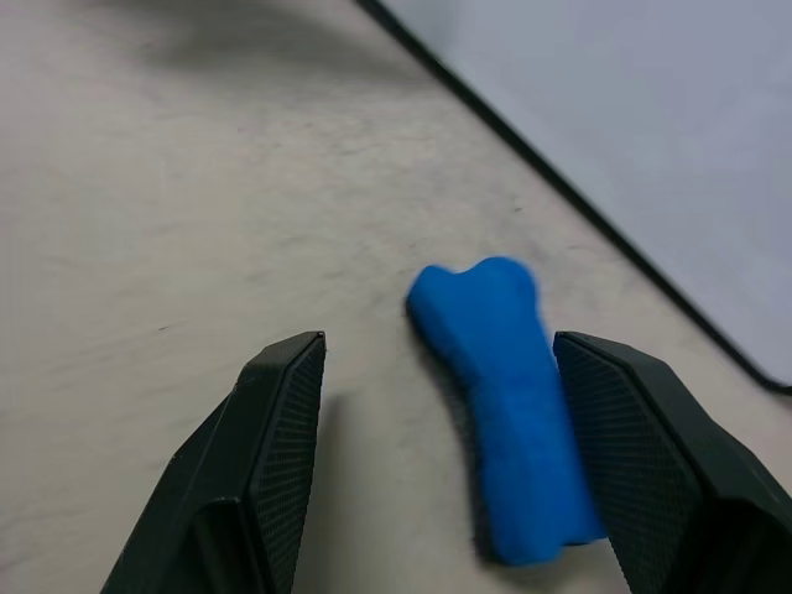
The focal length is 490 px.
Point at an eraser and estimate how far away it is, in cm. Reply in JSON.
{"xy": [506, 402], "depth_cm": 10.9}
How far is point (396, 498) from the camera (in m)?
0.108
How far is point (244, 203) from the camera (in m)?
0.145
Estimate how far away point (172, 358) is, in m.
0.111
